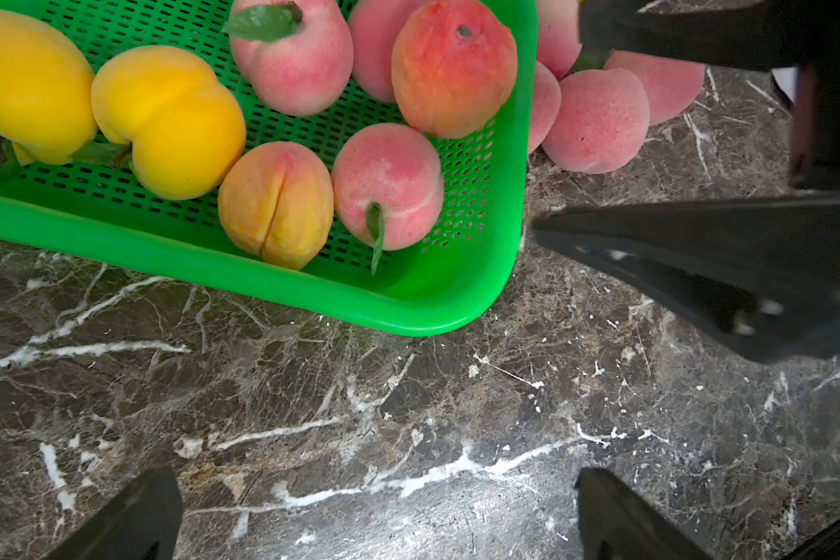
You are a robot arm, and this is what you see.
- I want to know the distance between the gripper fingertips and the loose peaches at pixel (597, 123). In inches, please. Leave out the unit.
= 12.2
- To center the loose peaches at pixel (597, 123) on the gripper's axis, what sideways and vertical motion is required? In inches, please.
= right: 6.6 and up: 1.2
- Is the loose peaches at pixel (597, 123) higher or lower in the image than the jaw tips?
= higher
